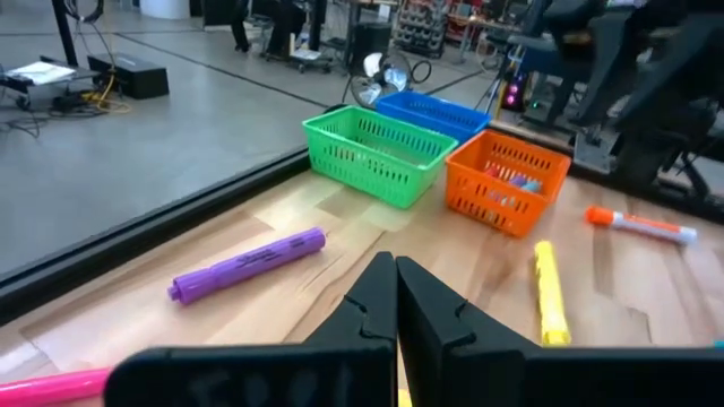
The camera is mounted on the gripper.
Of point (266, 54) and point (226, 184), the one nearer the lens is point (226, 184).
Of point (220, 356) and point (382, 327), the one sitting further away is point (382, 327).
From the lens, point (156, 188) is about 179 centimeters away.
Looking through the camera, point (346, 260) is about 31 centimeters away.
The camera's distance to point (481, 379) comes out to 5 centimeters.
Measured in 3D, the distance from point (266, 54) to point (481, 379) is 455 centimeters.
